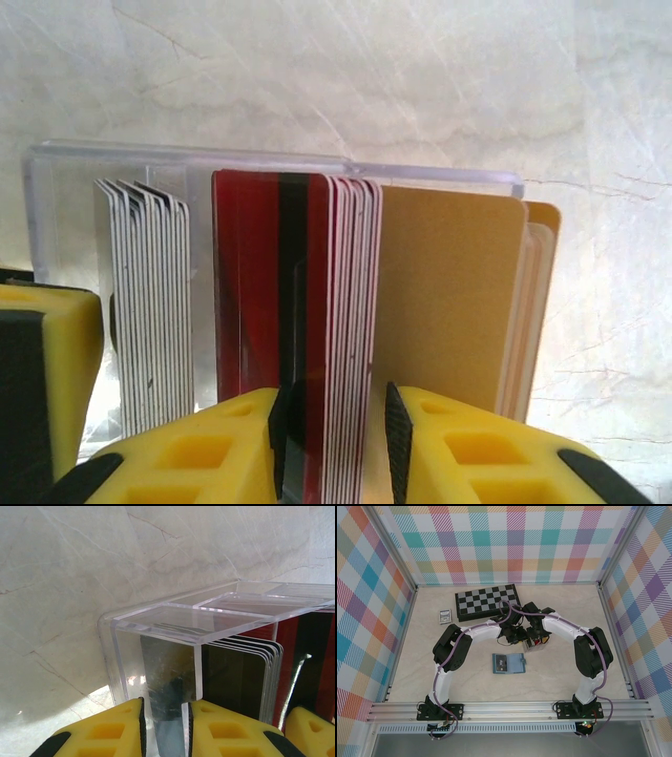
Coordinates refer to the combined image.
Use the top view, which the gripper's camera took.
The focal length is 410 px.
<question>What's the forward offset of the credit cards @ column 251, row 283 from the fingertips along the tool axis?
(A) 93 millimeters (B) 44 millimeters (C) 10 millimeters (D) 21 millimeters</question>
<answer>C</answer>
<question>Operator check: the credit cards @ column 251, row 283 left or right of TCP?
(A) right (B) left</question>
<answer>B</answer>
